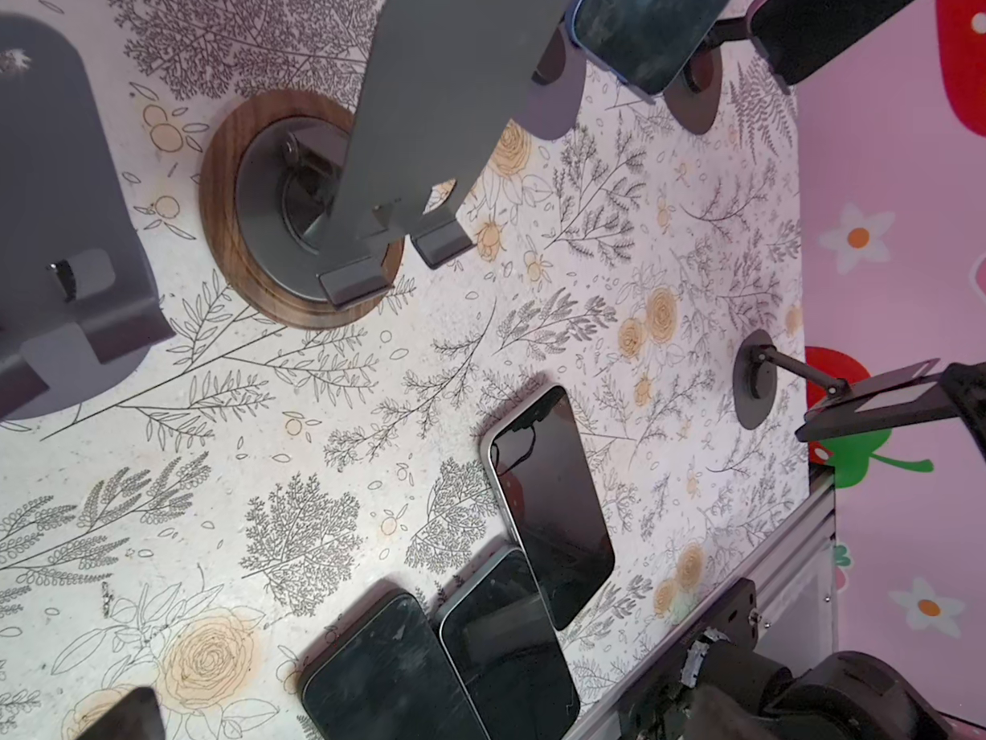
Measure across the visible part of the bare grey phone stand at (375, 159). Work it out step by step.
True size: about 15.0 cm
Edges: (230, 281), (568, 0)
Size in the image = sqrt((568 - 230)^2 + (281 - 0)^2) = 440 px
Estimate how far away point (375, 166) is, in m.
0.154
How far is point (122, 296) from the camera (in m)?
0.153
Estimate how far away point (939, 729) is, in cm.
34.4
